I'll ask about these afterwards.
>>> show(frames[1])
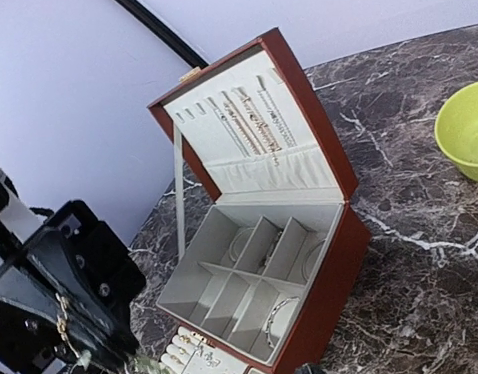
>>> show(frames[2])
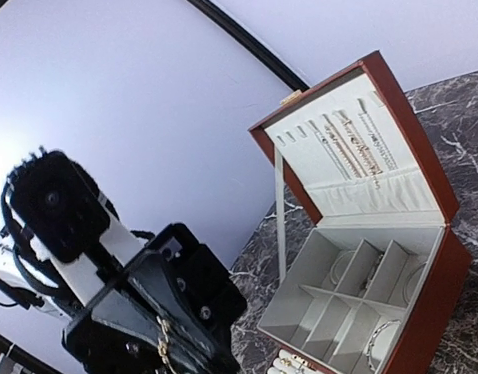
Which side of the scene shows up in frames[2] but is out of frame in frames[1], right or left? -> left
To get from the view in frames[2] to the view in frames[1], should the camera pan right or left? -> right
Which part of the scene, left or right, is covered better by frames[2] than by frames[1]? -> left
